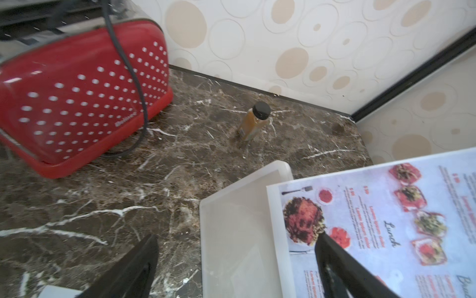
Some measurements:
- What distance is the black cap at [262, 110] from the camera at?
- About 0.381 m.
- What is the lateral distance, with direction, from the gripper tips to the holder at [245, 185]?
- Right 0.013 m.
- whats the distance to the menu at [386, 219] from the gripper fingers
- About 0.124 m.
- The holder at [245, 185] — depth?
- About 0.241 m.
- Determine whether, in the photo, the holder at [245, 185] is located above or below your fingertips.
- Above.
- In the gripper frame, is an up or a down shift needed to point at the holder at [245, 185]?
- Down.
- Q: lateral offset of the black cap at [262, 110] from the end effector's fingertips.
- Right 0.060 m.
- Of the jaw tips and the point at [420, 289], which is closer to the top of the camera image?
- The jaw tips.
